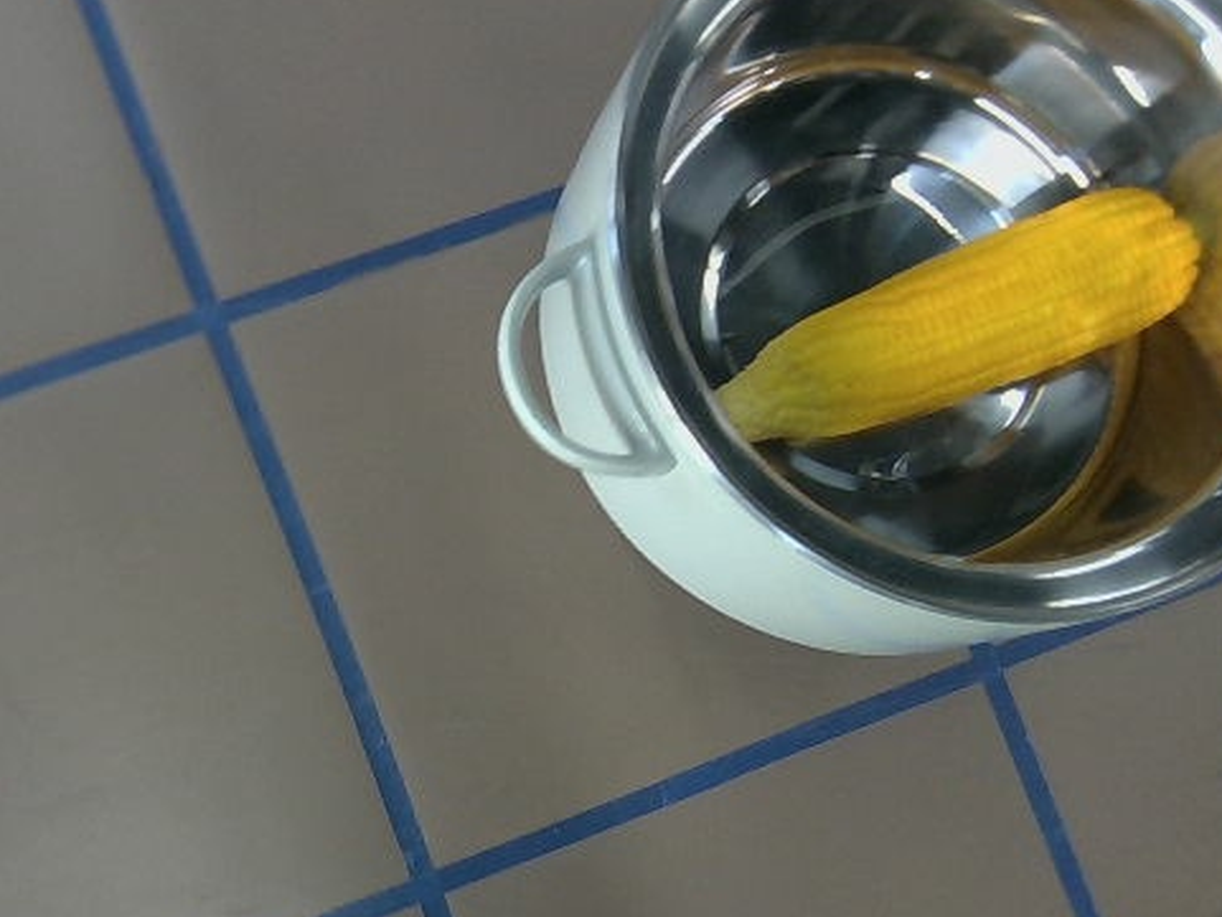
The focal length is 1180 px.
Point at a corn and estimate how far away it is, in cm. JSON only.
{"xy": [1073, 280], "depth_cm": 38.9}
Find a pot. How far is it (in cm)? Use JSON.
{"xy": [814, 128], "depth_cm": 43.3}
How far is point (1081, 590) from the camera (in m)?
0.342
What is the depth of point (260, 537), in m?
0.454
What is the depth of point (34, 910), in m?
0.436
